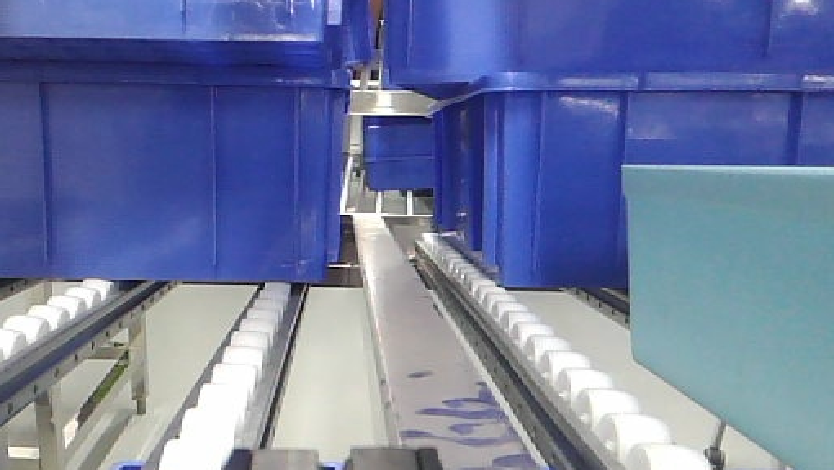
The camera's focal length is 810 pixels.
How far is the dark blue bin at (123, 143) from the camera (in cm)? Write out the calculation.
Physical size ≈ 17.3 cm
Edges: (121, 279), (125, 64)
Size in the image = √((125 - 121)² + (279 - 64)²) = 215 px
Depth = focal length · physical size / size in the image = 810 · 17.3 / 215 = 65.2 cm
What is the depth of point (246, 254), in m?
0.67
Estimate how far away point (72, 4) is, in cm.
55.1
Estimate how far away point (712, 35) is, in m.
0.68
